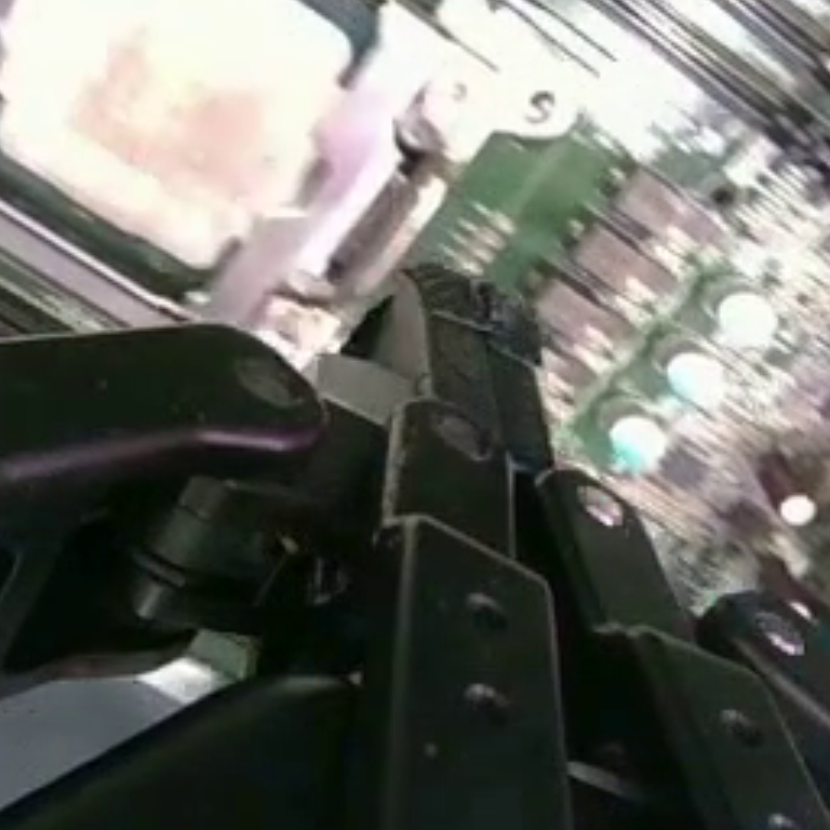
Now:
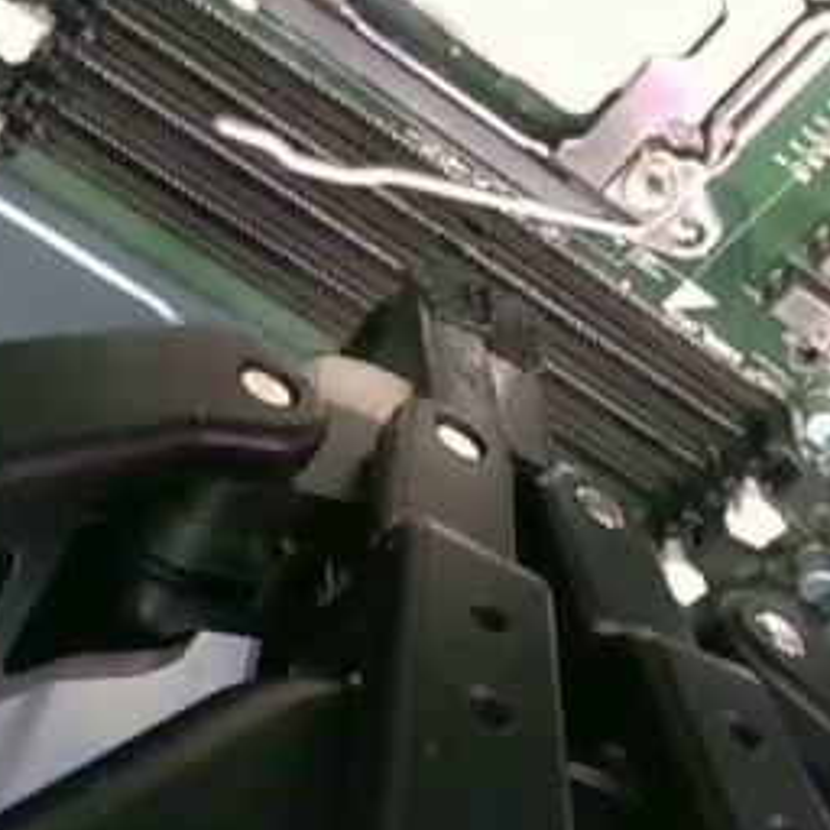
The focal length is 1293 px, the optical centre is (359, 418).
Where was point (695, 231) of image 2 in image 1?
hidden
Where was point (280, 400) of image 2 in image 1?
on the gripper
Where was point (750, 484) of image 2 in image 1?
hidden
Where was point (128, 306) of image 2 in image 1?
out of view
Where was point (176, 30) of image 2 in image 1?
out of view
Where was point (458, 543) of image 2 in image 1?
on the gripper
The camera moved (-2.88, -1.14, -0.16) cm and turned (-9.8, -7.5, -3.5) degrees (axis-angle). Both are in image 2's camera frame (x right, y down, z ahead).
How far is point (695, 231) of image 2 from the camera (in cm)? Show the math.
Same point in image 1: hidden, so can't triangulate
Depth ≈ 21.0 cm
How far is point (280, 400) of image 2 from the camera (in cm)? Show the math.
Same point in image 1: it moves with the camera, so can't triangulate
Depth ≈ 11.0 cm
